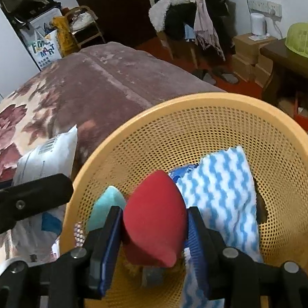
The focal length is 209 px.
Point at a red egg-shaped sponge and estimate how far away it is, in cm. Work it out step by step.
Location: (154, 215)
Opposite edges: (122, 216), (187, 221)
Size in the image = √((187 - 122)² + (221 - 216)²) = 65 px
Real size ≈ 3.4 cm
Distance = focal length · real size / size in the image = 209 · 3.4 / 65 = 10.9 cm
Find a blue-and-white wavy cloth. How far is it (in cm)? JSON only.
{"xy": [222, 199], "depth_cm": 18.5}
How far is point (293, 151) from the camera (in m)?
0.160
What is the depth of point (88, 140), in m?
0.449
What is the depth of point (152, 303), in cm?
18.5
